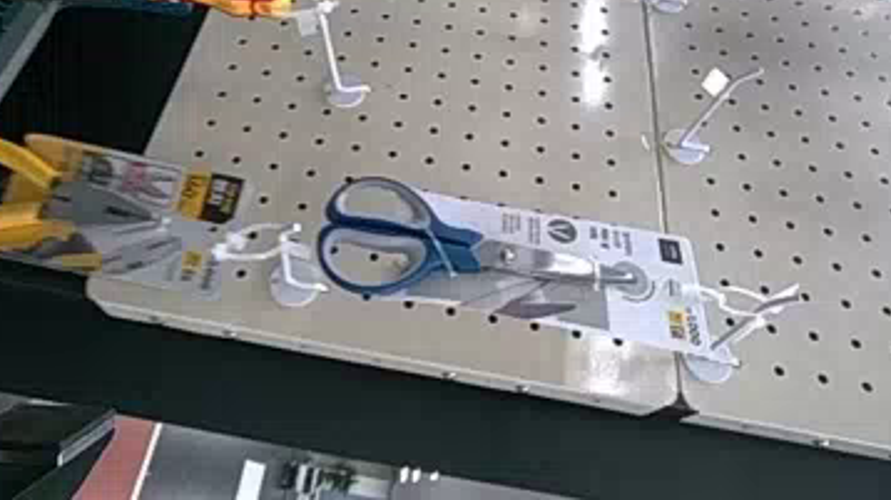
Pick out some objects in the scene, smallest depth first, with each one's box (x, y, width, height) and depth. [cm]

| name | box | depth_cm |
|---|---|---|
| blue scissors | [319, 177, 318, 119] | 29.0 |
| white pegboard hook | [682, 284, 119, 99] | 30.0 |
| white pegboard hook | [212, 224, 117, 82] | 35.9 |
| white pegboard hook | [662, 67, 102, 97] | 44.0 |

